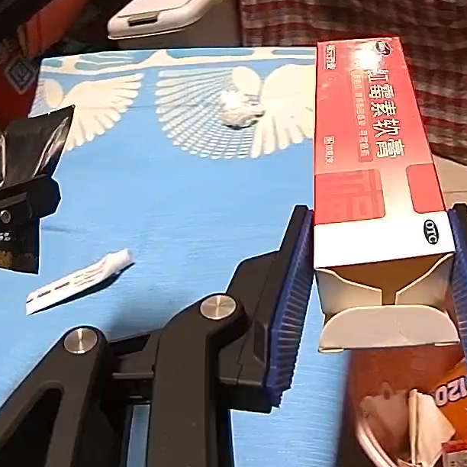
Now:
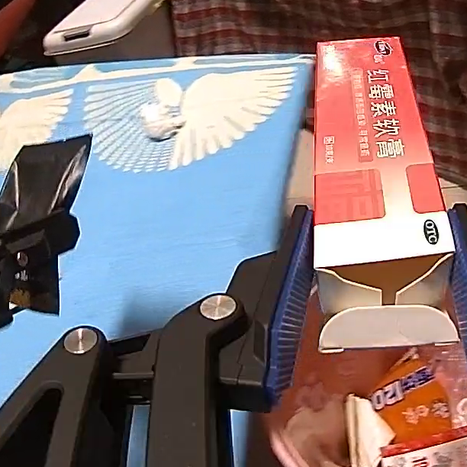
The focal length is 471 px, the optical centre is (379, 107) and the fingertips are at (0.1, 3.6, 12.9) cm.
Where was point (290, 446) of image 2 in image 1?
[372, 438]
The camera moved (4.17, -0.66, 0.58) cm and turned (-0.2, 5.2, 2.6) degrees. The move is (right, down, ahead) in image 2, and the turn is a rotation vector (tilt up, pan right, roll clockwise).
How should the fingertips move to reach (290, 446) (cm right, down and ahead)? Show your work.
Match in image 1: (372, 438)
Lens distortion: too large to triangulate
Depth ≈ 24.7 cm
Right of the camera ≈ -5.9 cm
Down from the camera ≈ 22.3 cm
Offset = (right, down, depth) - fingertips = (-5.9, 22.3, 24.7) - (0.1, 3.6, 12.9) = (-6.0, 18.7, 11.8) cm
If I closed now, would that point be between the fingertips? no
